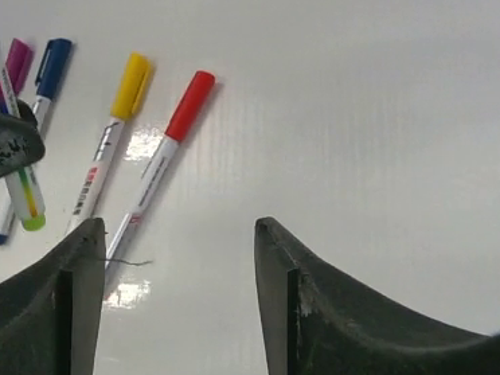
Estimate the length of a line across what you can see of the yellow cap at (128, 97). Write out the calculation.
Physical size ~ 4.0 cm
Opposite edges: (121, 119), (143, 57)
Size in the image = sqrt((143 - 121)**2 + (119 - 57)**2) = 66 px
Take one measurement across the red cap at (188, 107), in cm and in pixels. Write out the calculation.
Physical size ~ 4.1 cm
Opposite edges: (172, 137), (208, 72)
Size in the image = sqrt((208 - 172)**2 + (137 - 72)**2) = 74 px
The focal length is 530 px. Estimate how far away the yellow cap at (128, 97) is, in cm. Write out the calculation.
Depth = focal length * physical size / size in the image = 530 * 4.0 / 66 = 32.1 cm
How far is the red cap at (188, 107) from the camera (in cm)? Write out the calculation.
Depth = focal length * physical size / size in the image = 530 * 4.1 / 74 = 29.4 cm
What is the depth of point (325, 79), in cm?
27.3
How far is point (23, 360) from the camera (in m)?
0.073
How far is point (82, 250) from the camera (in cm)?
11.6
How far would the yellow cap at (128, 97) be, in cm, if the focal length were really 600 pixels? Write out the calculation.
Depth = focal length * physical size / size in the image = 600 * 4.0 / 66 = 36.4 cm
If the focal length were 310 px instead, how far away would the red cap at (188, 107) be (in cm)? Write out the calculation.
Depth = focal length * physical size / size in the image = 310 * 4.1 / 74 = 17.2 cm
